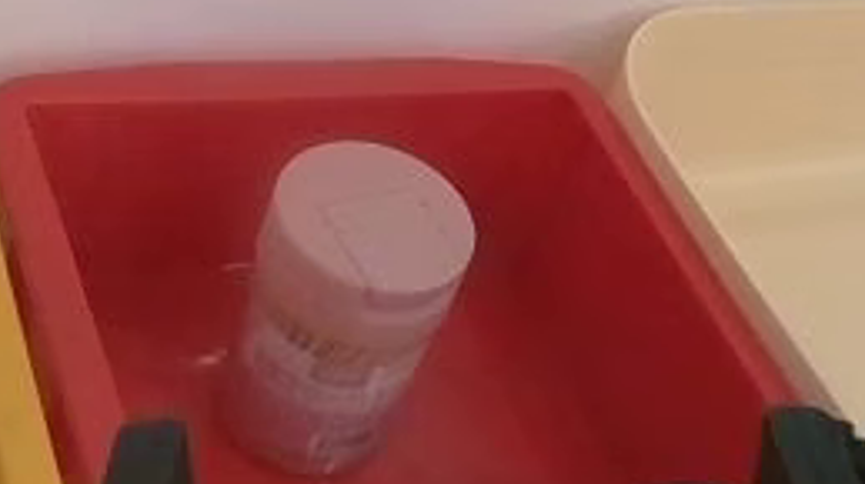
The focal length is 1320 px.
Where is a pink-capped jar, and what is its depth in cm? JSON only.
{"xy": [369, 238], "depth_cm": 32.3}
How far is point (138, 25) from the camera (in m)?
0.35
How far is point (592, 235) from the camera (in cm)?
41.4
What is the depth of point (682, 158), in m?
0.50
